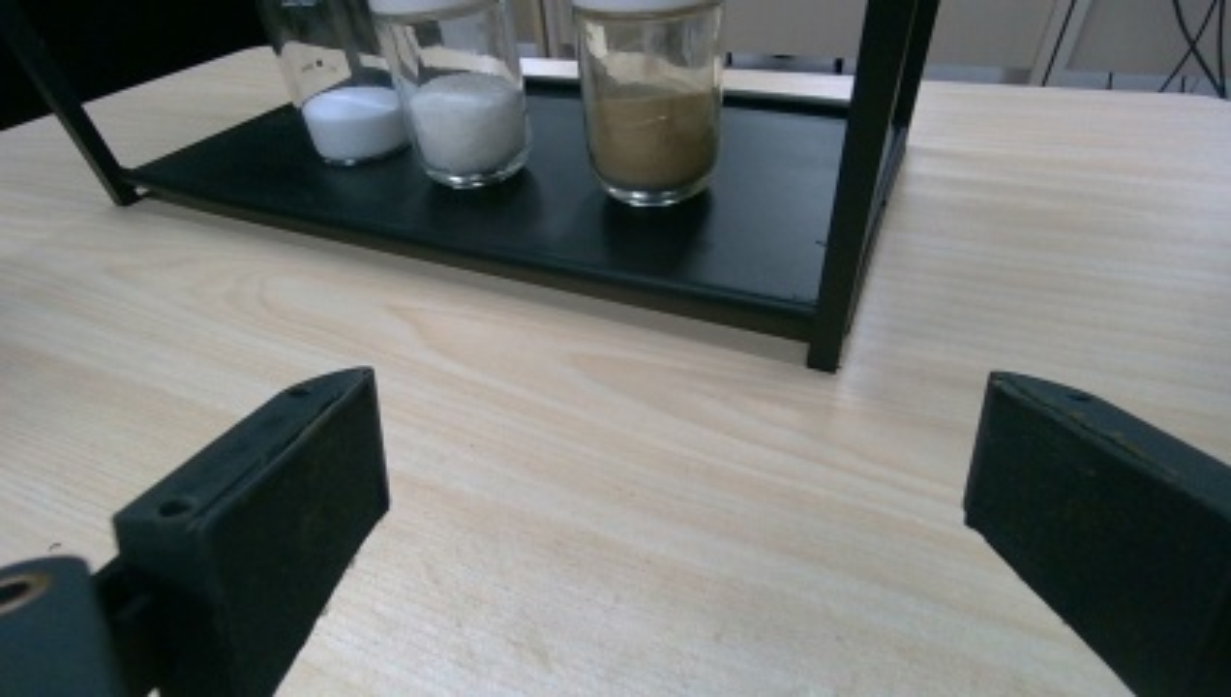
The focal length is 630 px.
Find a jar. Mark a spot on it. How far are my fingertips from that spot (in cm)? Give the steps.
Where the fingertips would meet: pixel (664, 385), depth ≈ 11.2 cm
Jar: pixel (445, 36), depth ≈ 26.2 cm
Ahead = object depth - fingertip depth = 26.2 - 11.2 = 15.0 cm
Right of the fingertips ≈ -7.9 cm
Down from the fingertips ≈ -13.7 cm
Distance = √(ahead² + right² + down²) = √(15.0² + (-7.9)² + (-13.7)²) = 21.8 cm
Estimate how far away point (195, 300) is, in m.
0.271
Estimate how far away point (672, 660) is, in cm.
14.2
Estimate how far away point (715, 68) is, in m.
0.249
